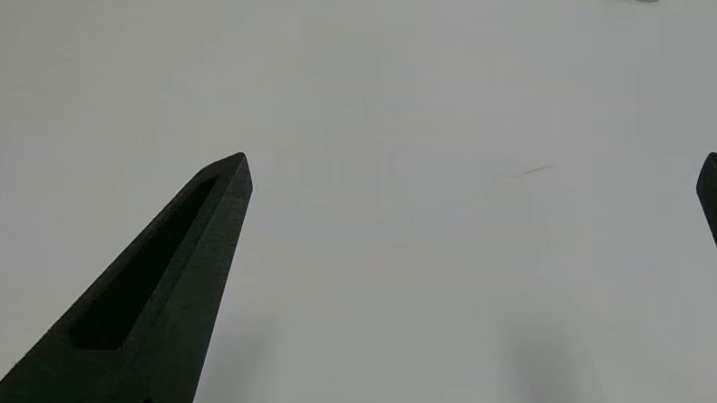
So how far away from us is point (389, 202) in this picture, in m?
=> 0.252
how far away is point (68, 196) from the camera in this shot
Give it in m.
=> 0.267
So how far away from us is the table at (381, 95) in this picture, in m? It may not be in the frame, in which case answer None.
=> 0.310
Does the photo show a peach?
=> No
